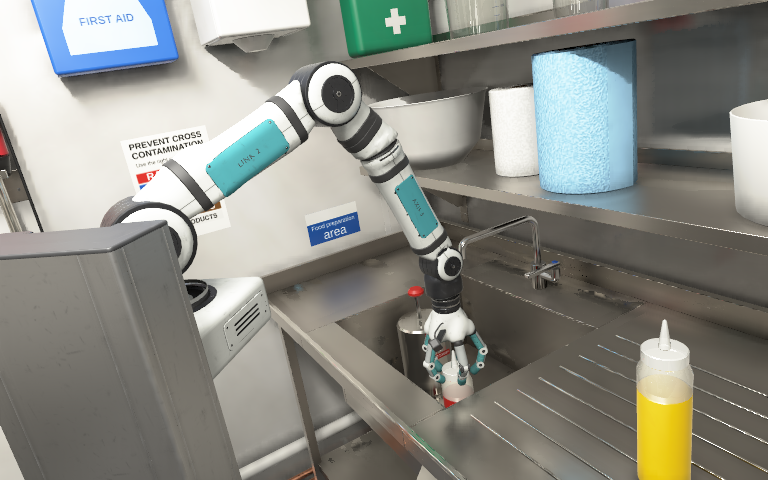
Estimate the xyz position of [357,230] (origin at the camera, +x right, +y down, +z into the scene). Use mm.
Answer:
(-92, -33, 1874)

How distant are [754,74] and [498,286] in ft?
2.49

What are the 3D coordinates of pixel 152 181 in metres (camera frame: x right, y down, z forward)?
(-0.329, -0.083, 0.764)

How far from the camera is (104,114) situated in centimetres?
142.2

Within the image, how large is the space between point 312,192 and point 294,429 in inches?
33.24

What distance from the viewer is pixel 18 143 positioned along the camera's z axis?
1.34m

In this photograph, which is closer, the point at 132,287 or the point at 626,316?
the point at 132,287

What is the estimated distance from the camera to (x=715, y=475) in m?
0.77

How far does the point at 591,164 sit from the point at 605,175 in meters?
0.04

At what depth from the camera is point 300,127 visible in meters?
0.83

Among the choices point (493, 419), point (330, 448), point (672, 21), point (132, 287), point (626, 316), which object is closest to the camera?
point (132, 287)

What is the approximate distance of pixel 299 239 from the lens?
1.77m

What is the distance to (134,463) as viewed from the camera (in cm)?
64.1

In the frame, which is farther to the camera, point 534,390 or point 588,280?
point 588,280

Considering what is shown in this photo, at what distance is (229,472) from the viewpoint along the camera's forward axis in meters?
0.71

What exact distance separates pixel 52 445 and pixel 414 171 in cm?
107.5

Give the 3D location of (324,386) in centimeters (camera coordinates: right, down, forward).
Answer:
(-21.4, 52.7, 193.3)

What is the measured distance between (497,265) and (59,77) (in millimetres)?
1288

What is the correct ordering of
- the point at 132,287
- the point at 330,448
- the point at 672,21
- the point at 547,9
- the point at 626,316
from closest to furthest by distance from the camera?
1. the point at 132,287
2. the point at 672,21
3. the point at 626,316
4. the point at 547,9
5. the point at 330,448

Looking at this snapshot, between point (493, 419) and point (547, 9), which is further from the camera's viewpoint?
point (547, 9)

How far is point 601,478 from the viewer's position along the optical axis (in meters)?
0.80

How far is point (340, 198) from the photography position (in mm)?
1818

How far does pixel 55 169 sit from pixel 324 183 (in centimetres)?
76.0
